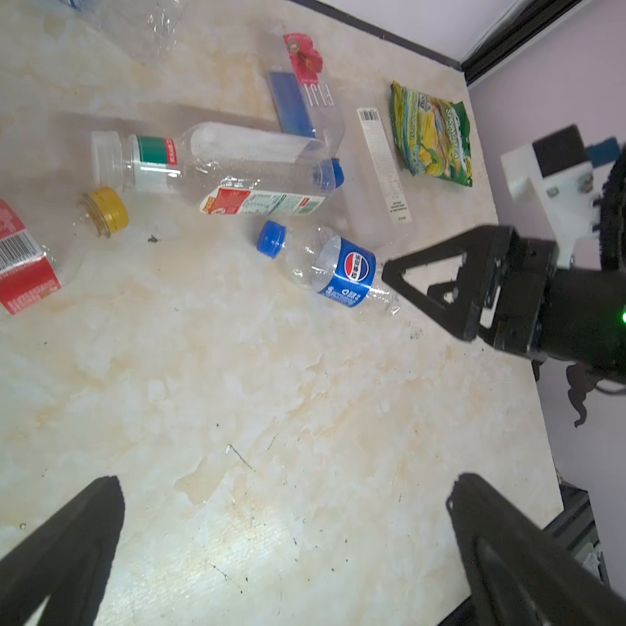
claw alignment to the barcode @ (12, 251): Left: 15.3 cm; up: 2.1 cm.
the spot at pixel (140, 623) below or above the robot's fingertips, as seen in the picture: Below.
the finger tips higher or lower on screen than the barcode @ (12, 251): Lower.
